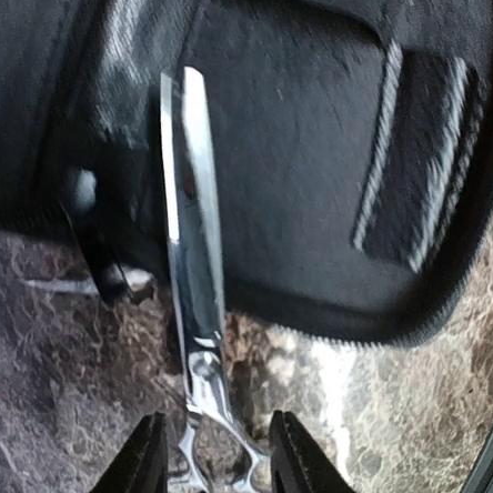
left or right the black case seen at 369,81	Right
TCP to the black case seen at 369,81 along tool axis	0.04 metres
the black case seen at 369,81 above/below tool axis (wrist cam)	Up: 0.09 metres
